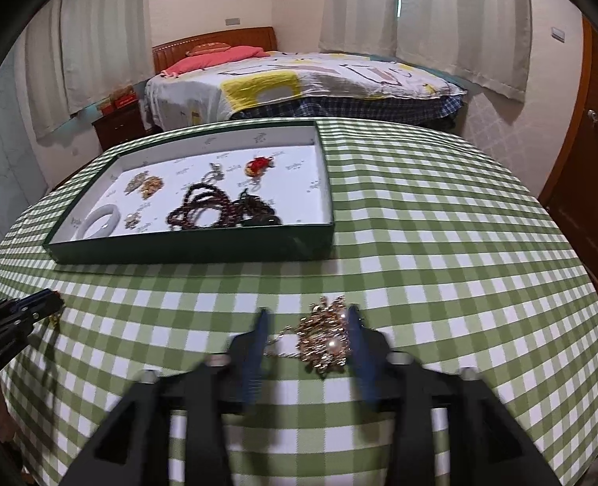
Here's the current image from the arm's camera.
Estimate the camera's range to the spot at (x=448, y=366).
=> Roughly 11.4 cm from the viewpoint.
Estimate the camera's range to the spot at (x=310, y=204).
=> Roughly 22.3 cm from the viewpoint.
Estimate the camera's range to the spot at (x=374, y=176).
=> Roughly 25.9 cm from the viewpoint.
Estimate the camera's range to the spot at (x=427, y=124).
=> Roughly 104.0 cm from the viewpoint.
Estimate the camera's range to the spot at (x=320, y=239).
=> Roughly 16.0 cm from the viewpoint.
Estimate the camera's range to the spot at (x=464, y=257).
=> Roughly 17.3 cm from the viewpoint.
